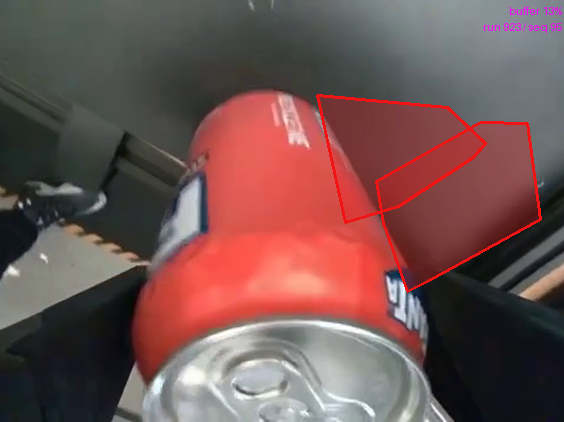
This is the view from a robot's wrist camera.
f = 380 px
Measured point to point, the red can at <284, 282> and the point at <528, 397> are 5.3 cm apart.
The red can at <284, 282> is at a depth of 7.0 cm.
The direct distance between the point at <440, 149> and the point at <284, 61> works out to 8.8 cm.
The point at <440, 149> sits 19.3 cm from the camera.
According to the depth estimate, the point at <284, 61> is 16.9 cm from the camera.
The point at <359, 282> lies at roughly 7.3 cm from the camera.
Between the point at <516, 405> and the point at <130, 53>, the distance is 17.9 cm.
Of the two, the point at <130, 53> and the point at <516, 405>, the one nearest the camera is the point at <516, 405>.
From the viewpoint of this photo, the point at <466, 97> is 17.8 cm away.
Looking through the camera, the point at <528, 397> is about 7.6 cm away.
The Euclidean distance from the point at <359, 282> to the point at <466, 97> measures 14.1 cm.
